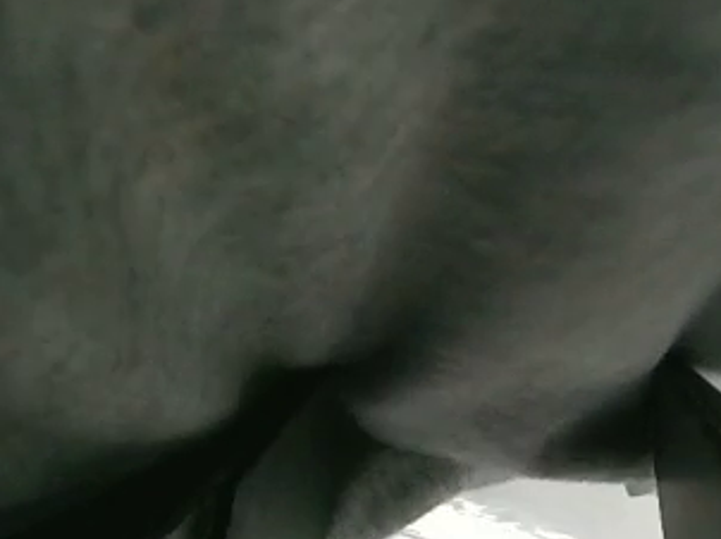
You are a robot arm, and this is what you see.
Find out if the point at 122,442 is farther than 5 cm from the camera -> yes
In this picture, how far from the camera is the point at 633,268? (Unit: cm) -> 10.7
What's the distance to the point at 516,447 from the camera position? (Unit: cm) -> 14.0
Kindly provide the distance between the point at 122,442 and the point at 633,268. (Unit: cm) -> 5.9
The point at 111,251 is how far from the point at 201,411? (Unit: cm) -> 2.8
